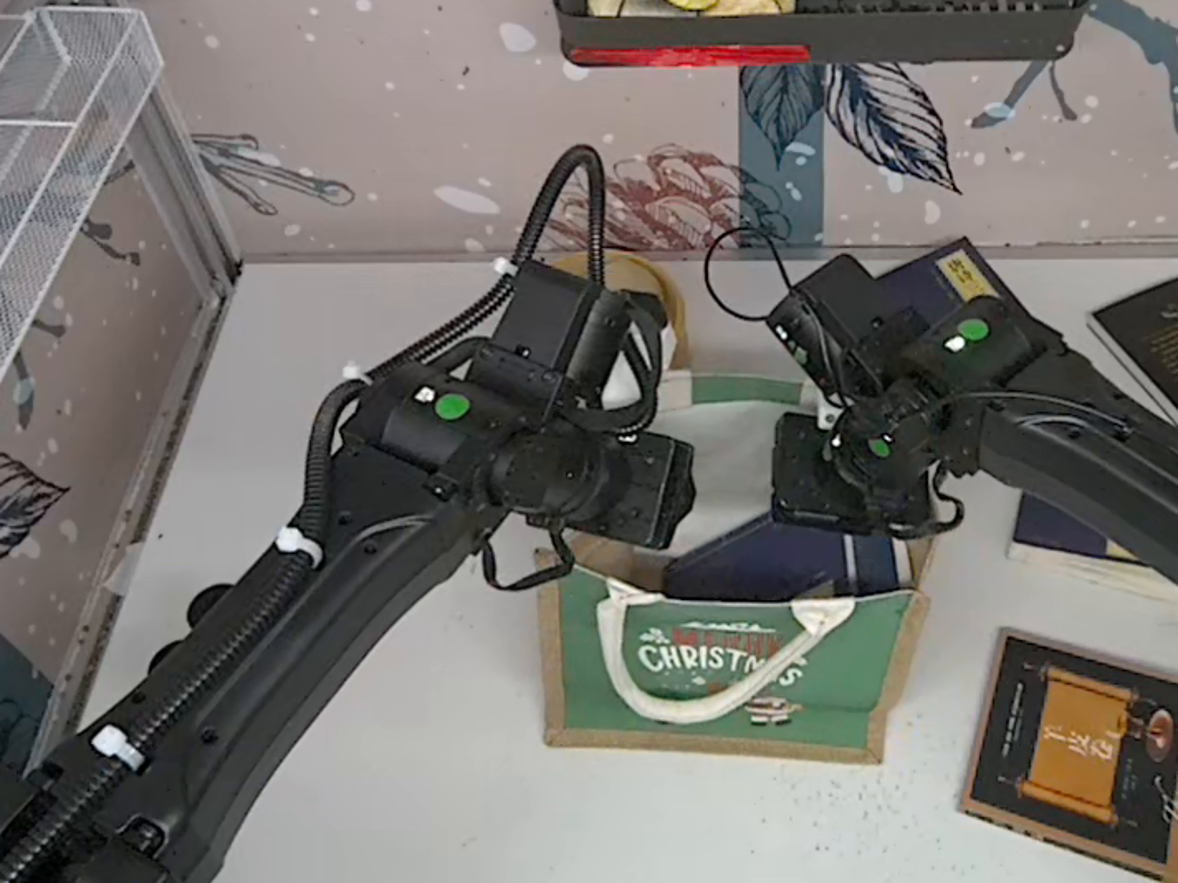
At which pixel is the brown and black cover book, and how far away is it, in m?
(1114, 759), 0.878 m
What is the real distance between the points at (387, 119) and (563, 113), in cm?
16.9
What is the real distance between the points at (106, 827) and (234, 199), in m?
0.91
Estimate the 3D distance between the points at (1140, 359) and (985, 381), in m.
0.60
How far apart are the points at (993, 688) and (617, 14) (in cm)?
58.3
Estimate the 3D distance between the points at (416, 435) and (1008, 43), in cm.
60.6
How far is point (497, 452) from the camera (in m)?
0.54
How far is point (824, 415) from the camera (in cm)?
73.5
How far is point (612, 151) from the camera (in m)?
1.19
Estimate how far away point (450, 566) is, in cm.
53.2
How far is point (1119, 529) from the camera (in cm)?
64.7
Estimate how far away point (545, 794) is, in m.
0.89
